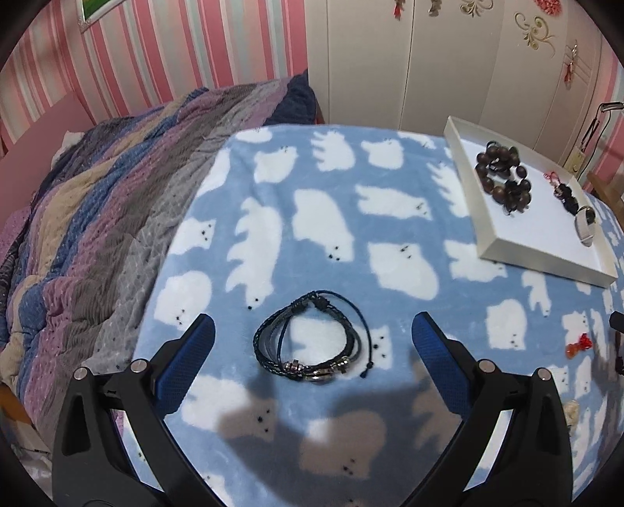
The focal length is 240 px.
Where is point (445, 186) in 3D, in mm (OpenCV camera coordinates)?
(160, -75, 249)

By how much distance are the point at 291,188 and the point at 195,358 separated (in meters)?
0.196

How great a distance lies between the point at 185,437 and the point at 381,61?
1.120 metres

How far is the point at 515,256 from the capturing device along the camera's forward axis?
0.579 feet

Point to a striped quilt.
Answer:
[98, 218]

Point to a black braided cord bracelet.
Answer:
[312,343]

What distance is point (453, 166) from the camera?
0.895 feet

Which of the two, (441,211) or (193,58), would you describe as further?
(193,58)

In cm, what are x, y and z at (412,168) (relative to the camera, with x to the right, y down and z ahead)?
(12.3, -9.8, 26.4)

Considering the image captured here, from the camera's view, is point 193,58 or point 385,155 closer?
point 385,155

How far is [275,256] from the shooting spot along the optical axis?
0.203 metres

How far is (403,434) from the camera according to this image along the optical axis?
0.122m

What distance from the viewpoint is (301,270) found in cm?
19.5

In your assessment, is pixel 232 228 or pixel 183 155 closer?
pixel 232 228

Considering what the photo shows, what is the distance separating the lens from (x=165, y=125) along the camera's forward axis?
865 millimetres

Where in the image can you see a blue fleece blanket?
(351, 242)

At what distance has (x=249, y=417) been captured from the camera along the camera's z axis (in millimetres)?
132

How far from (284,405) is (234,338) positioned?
2.43 inches

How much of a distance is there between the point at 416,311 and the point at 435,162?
207 mm

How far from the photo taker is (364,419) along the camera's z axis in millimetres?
131
